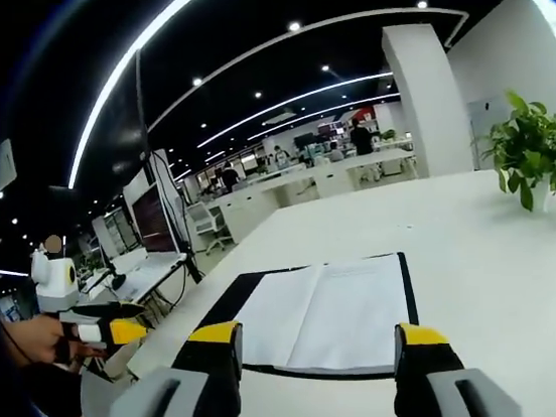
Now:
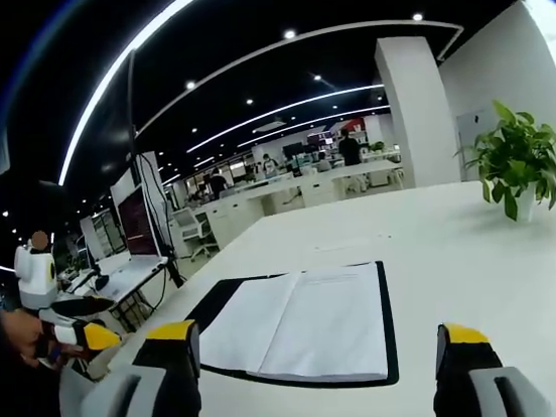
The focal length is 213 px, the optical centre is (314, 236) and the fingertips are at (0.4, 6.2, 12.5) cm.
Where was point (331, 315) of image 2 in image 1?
[357, 308]
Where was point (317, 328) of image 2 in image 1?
[343, 321]
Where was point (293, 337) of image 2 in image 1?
[319, 331]
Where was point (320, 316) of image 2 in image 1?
[346, 309]
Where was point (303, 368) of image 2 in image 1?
[330, 361]
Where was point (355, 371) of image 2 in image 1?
[381, 363]
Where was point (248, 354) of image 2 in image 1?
[275, 348]
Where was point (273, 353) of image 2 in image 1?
[300, 347]
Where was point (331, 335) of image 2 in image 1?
[357, 328]
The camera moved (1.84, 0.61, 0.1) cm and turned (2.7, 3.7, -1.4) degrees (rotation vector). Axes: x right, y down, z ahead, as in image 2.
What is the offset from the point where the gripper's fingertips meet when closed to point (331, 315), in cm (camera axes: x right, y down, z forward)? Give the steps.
In image 1: (357, 308)
Lens distortion: too large to triangulate
Estimated depth ≈ 35.2 cm
Right of the camera ≈ 3.1 cm
Down from the camera ≈ 13.9 cm
Offset = (right, down, depth) - fingertips = (3.1, 13.9, 35.2) - (0.4, 6.2, 12.5) = (2.7, 7.7, 22.7) cm
Between the fingers? no
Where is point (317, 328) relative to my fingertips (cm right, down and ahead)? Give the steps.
In image 1: (343, 321)
Lens distortion: too large to triangulate
Estimated depth ≈ 33.0 cm
Right of the camera ≈ 0.6 cm
Down from the camera ≈ 15.4 cm
Offset = (right, down, depth) - fingertips = (0.6, 15.4, 33.0) - (0.4, 6.2, 12.5) = (0.2, 9.2, 20.5) cm
Between the fingers? no
